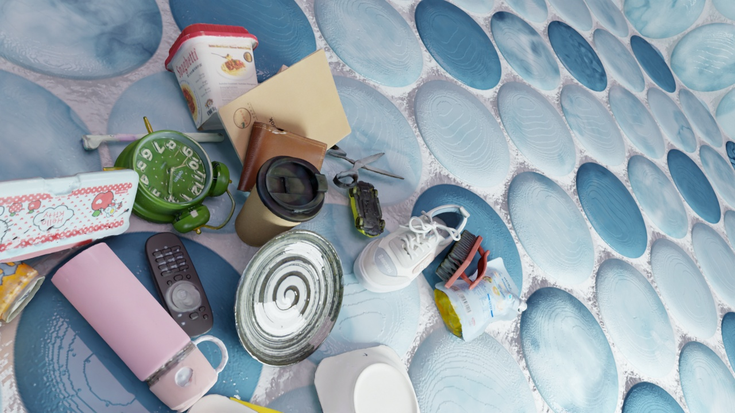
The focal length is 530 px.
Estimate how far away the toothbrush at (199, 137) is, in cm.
71.5
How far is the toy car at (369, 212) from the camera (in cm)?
85.1
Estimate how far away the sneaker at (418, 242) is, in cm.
84.6
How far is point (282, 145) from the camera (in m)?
0.746
